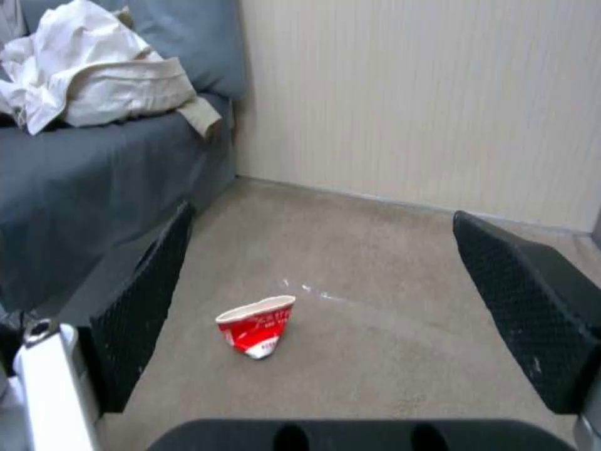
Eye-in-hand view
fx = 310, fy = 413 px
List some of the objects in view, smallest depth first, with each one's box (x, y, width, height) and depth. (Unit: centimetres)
- gray sofa: [0, 0, 245, 311]; 61.5 cm
- red paper cup: [215, 296, 80, 64]; 62.8 cm
- white cloth: [0, 0, 220, 136]; 74.8 cm
- gray pillow: [21, 0, 225, 100]; 94.0 cm

